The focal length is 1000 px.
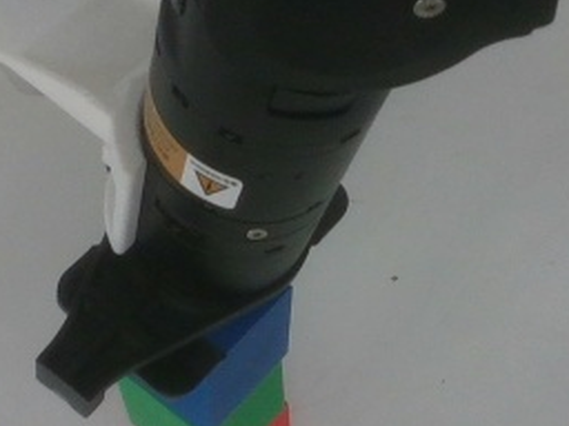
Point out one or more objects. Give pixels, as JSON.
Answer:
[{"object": "white bracket", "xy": [61, 67]}]

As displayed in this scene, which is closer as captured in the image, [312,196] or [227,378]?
[312,196]

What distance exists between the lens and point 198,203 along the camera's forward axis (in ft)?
0.864

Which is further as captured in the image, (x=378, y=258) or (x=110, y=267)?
(x=378, y=258)

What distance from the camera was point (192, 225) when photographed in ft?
0.904

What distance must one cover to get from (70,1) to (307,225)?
0.093 meters

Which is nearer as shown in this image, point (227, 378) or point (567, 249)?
point (227, 378)

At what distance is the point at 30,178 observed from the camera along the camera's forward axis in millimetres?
646

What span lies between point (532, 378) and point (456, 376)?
0.128ft

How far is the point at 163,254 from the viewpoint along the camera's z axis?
0.299m

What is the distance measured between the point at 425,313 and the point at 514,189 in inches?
4.17

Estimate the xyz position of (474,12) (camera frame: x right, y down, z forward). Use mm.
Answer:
(34, -36, 182)

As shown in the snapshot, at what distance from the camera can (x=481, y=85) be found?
0.662m

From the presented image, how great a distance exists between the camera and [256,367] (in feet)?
1.312

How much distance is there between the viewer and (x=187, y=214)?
272 millimetres

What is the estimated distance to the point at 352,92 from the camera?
20.7 cm

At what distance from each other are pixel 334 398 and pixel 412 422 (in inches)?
1.68

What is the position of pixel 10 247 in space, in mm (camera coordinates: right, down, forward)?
(-166, 21, 611)
